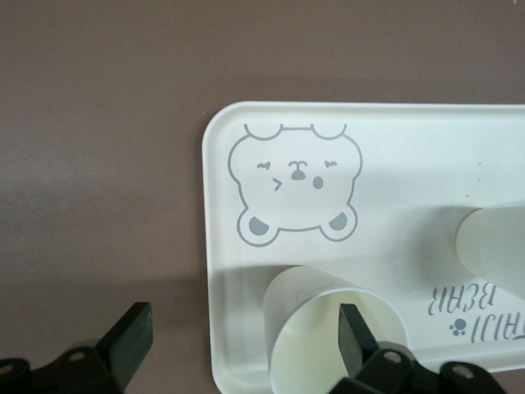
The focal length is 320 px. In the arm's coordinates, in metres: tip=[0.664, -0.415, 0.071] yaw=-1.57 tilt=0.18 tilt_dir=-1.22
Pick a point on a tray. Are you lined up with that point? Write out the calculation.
Tray: at (358, 192)
Where the gripper would land: (235, 282)
Error right in the image ~ 0.097 m
Error up in the image ~ 0.064 m
Image right, in the arm's axes = (cos(yaw), sin(yaw)) = (cos(-1.57), sin(-1.57)) = (0.001, -1.000)
Image up, in the arm's axes = (-sin(yaw), cos(yaw)) = (1.000, 0.001)
Move = error right * image right + error up * image up = 0.097 * (0.001, -1.000) + 0.064 * (1.000, 0.001) = (0.064, -0.097) m
Target = tip + move = (0.664, -0.415) + (0.064, -0.097) = (0.728, -0.512) m
Distance to move = sqrt(0.064**2 + (-0.097)**2) = 0.116 m
Lined up (within 0.02 m)? 0.116 >= 0.02, so no
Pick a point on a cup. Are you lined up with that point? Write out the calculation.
Cup: at (490, 234)
Where the gripper would land: (235, 282)
Error right in the image ~ 0.185 m
Error up in the image ~ 0.032 m
Image right, in the arm's axes = (cos(yaw), sin(yaw)) = (cos(-1.57), sin(-1.57)) = (0.001, -1.000)
Image up, in the arm's axes = (-sin(yaw), cos(yaw)) = (1.000, 0.001)
Move = error right * image right + error up * image up = 0.185 * (0.001, -1.000) + 0.032 * (1.000, 0.001) = (0.032, -0.185) m
Target = tip + move = (0.664, -0.415) + (0.032, -0.185) = (0.696, -0.600) m
Distance to move = sqrt(0.032**2 + (-0.185)**2) = 0.188 m
Lined up (within 0.02 m)? 0.188 >= 0.02, so no
